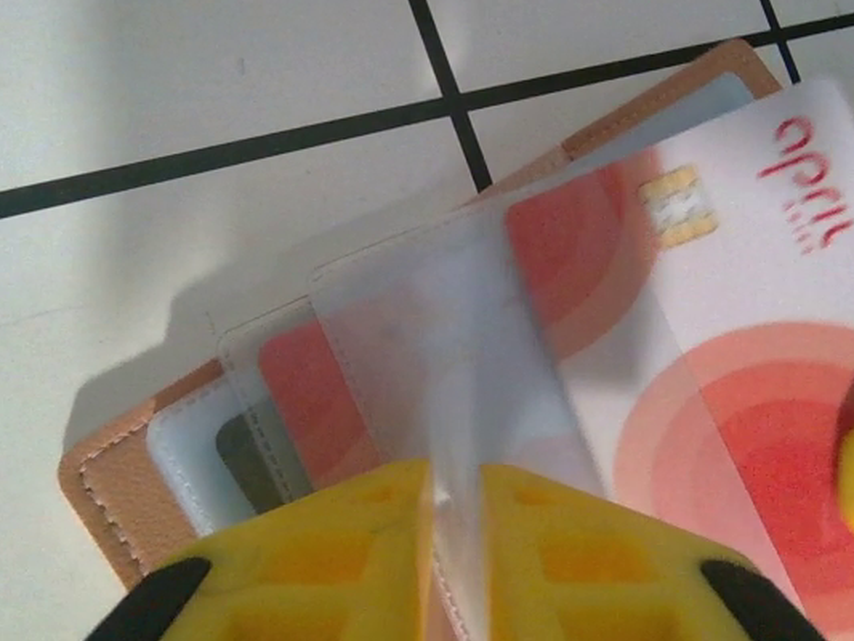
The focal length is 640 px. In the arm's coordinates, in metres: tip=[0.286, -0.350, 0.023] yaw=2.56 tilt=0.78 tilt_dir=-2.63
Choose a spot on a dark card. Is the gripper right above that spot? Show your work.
Dark card: pixel (245, 460)
Where the gripper would land: (442, 491)
Offset right in the picture: about -0.029 m
Offset up in the picture: about 0.004 m
Picture right, in the arm's axes = (cos(yaw), sin(yaw)) = (cos(2.56), sin(2.56)) = (-0.836, 0.549)
Picture up, in the arm's axes = (-sin(yaw), cos(yaw)) = (-0.549, -0.836)
Move = offset right * picture right + offset up * picture up = -0.029 * (-0.836, 0.549) + 0.004 * (-0.549, -0.836) = (0.022, -0.019) m
New position = tip + move = (0.286, -0.350) + (0.022, -0.019) = (0.308, -0.369) m
Distance to move = sqrt(0.022^2 + (-0.019)^2) = 0.029 m
Lined up (within 0.02 m)? 0.029 >= 0.02, so no
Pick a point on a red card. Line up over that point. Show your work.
Red card: pixel (310, 388)
Where the gripper would land: (442, 491)
Offset right in the picture: about -0.021 m
Offset up in the picture: about 0.015 m
Picture right, in the arm's axes = (cos(yaw), sin(yaw)) = (cos(2.56), sin(2.56)) = (-0.836, 0.549)
Picture up, in the arm's axes = (-sin(yaw), cos(yaw)) = (-0.549, -0.836)
Move = offset right * picture right + offset up * picture up = -0.021 * (-0.836, 0.549) + 0.015 * (-0.549, -0.836) = (0.009, -0.024) m
New position = tip + move = (0.286, -0.350) + (0.009, -0.024) = (0.295, -0.374) m
Distance to move = sqrt(0.009^2 + (-0.024)^2) = 0.026 m
Lined up to begin with (within 0.02 m)? 0.026 >= 0.02, so no
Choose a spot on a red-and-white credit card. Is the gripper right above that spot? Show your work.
Red-and-white credit card: pixel (734, 356)
Where the gripper would land: (442, 491)
Offset right in the picture: about 0.040 m
Offset up in the picture: about 0.020 m
Picture right, in the arm's axes = (cos(yaw), sin(yaw)) = (cos(2.56), sin(2.56)) = (-0.836, 0.549)
Picture up, in the arm's axes = (-sin(yaw), cos(yaw)) = (-0.549, -0.836)
Move = offset right * picture right + offset up * picture up = 0.040 * (-0.836, 0.549) + 0.020 * (-0.549, -0.836) = (-0.044, 0.005) m
New position = tip + move = (0.286, -0.350) + (-0.044, 0.005) = (0.242, -0.345) m
Distance to move = sqrt((-0.044)^2 + 0.005^2) = 0.044 m
Lined up (within 0.02 m)? 0.044 >= 0.02, so no
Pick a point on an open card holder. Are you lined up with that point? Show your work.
Open card holder: pixel (109, 476)
Where the gripper would land: (442, 491)
Offset right in the picture: about -0.047 m
Offset up in the picture: about 0.003 m
Picture right, in the arm's axes = (cos(yaw), sin(yaw)) = (cos(2.56), sin(2.56)) = (-0.836, 0.549)
Picture up, in the arm's axes = (-sin(yaw), cos(yaw)) = (-0.549, -0.836)
Move = offset right * picture right + offset up * picture up = -0.047 * (-0.836, 0.549) + 0.003 * (-0.549, -0.836) = (0.038, -0.028) m
New position = tip + move = (0.286, -0.350) + (0.038, -0.028) = (0.324, -0.378) m
Distance to move = sqrt(0.038^2 + (-0.028)^2) = 0.047 m
Lined up (within 0.02 m)? 0.047 >= 0.02, so no
